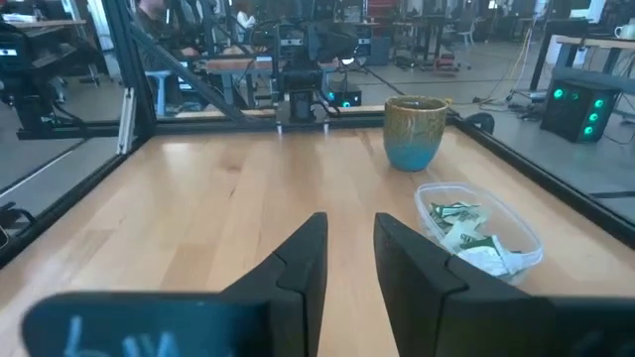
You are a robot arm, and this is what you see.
Q: Quick one: depth of the bin at (479, 238)?
A: 33.5 cm
Q: Quick one: depth of the spot at pixel (314, 31)?
A: 52.6 cm
Q: Quick one: depth of the spot at pixel (489, 225)?
A: 38.7 cm
Q: Quick one: depth of the spot at pixel (373, 308)?
A: 29.7 cm
Q: Quick one: depth of the spot at pixel (405, 295)?
A: 7.7 cm
Q: Quick one: depth of the spot at pixel (142, 270)?
A: 34.4 cm
Q: Identify the one closer to the camera: the spot at pixel (374, 116) or the spot at pixel (606, 93).
A: The spot at pixel (374, 116)
Q: How far is the spot at pixel (314, 31) away from the bin at (479, 238)?
A: 40.0 cm
